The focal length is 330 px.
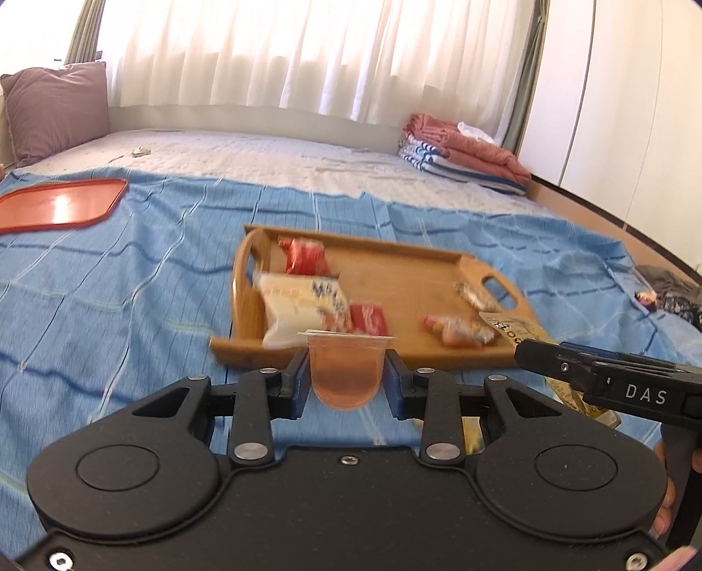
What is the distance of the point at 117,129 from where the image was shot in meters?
1.211

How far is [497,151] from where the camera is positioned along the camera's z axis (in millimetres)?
1318

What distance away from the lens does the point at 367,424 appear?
23.3 cm

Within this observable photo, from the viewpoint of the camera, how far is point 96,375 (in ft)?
0.644

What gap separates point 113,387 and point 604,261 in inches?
41.14

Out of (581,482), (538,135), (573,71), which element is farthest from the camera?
(538,135)

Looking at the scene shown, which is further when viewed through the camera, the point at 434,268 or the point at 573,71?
the point at 573,71

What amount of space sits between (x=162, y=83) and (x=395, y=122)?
119.8cm

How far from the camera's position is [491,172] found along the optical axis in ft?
4.356

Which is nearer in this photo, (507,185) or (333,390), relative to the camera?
(333,390)

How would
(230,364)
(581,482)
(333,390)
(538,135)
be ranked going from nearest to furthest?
1. (581,482)
2. (333,390)
3. (230,364)
4. (538,135)

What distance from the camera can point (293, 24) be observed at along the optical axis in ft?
3.833

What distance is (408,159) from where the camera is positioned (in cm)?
152.5

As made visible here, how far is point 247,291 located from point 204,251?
0.127 metres

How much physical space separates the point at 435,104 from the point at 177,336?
5.702 feet

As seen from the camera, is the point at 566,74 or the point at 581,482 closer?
the point at 581,482

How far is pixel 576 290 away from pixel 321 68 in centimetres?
140.1

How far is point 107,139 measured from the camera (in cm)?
101.9

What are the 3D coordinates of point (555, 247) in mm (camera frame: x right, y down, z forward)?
(565, -81, 779)

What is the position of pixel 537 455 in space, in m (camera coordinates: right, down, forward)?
(0.039, 0.037, 0.053)

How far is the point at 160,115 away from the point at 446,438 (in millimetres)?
1729

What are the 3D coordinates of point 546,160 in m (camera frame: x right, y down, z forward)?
(0.946, -0.563, 1.311)

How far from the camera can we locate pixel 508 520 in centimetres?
3.8
